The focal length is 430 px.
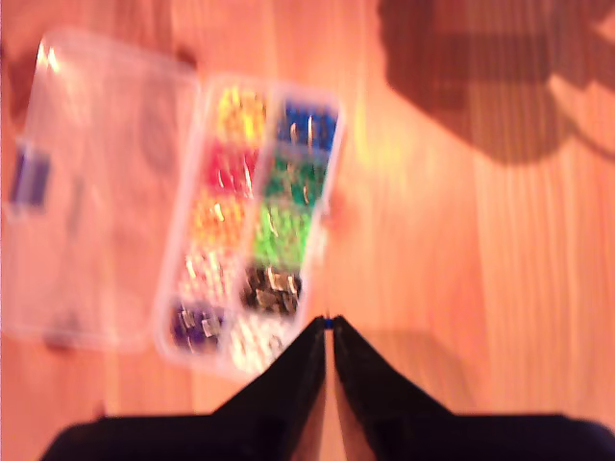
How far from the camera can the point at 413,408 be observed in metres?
0.08

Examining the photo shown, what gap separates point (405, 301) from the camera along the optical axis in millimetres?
200

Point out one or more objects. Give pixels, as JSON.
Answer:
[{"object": "blue pin", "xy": [328, 322]}]

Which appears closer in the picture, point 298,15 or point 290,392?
point 290,392

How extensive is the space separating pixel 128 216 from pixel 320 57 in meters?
0.12

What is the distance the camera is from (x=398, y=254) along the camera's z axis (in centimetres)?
20.0

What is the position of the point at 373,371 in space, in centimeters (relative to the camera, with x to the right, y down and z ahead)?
(1.3, 3.0, 9.5)

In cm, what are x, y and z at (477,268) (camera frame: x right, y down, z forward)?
(7.3, 1.5, 19.5)

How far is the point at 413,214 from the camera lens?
19.9 cm

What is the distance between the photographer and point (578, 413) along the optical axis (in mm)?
188

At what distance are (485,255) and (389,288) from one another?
0.147ft

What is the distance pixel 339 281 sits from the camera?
0.20 m

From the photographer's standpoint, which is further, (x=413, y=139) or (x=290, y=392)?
(x=413, y=139)

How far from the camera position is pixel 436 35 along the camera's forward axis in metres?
0.20

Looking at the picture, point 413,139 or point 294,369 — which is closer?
point 294,369

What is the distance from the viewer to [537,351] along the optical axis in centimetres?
19.1

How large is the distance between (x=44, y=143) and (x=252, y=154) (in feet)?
0.38

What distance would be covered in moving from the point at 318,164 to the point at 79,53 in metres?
0.14
